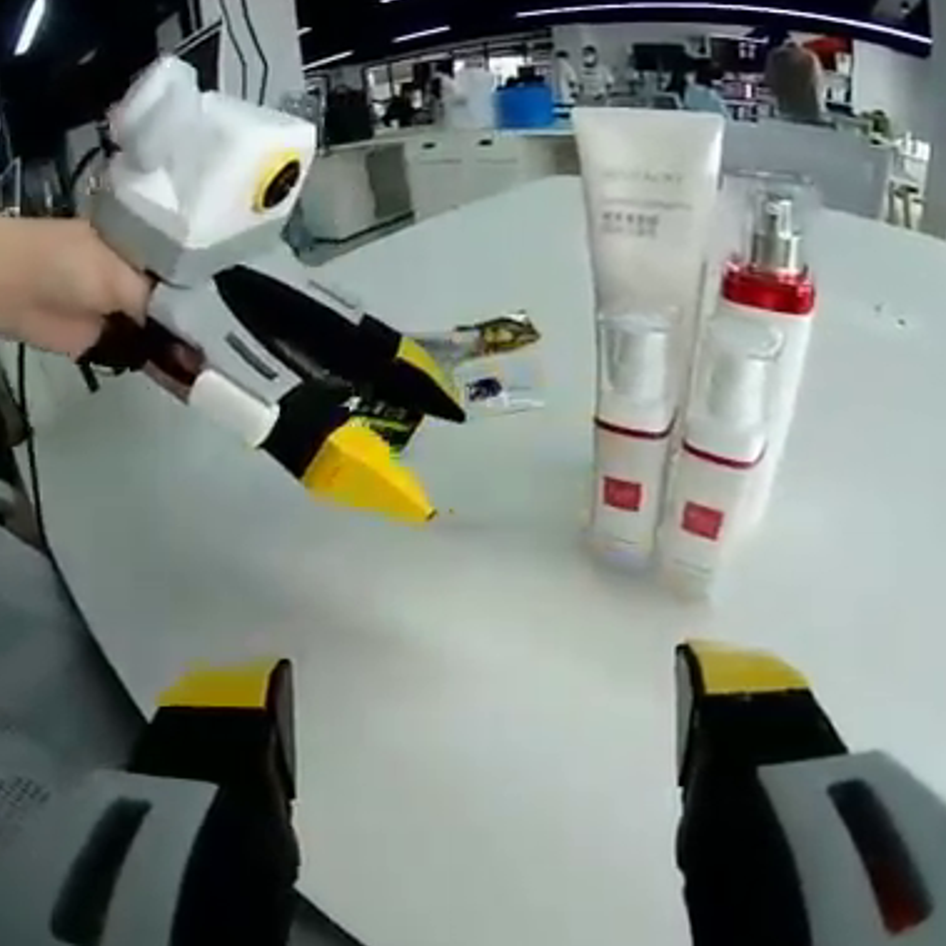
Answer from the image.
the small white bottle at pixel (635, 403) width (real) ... 2.7 cm
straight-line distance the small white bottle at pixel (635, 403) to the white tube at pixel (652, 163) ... 9.3 cm
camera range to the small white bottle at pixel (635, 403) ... 17.5 cm
